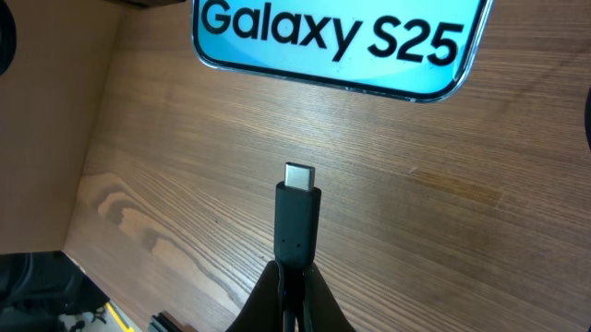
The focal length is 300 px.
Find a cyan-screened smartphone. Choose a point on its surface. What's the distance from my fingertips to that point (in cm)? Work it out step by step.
Where the fingertips would meet: at (291, 275), depth ≈ 9.5 cm
Cyan-screened smartphone: at (384, 47), depth ≈ 6.6 cm
Forward = object depth − fingertip depth = 6.6 − 9.5 = -2.9 cm
Right of the fingertips ≈ 2.0 cm
Down from the fingertips ≈ -6.1 cm
Straight-line distance = √(forward² + right² + down²) = √((-2.9)² + 2.0² + (-6.1)²) = 7.0 cm
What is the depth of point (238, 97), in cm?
48.8
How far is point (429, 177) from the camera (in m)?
0.328
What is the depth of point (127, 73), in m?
0.667
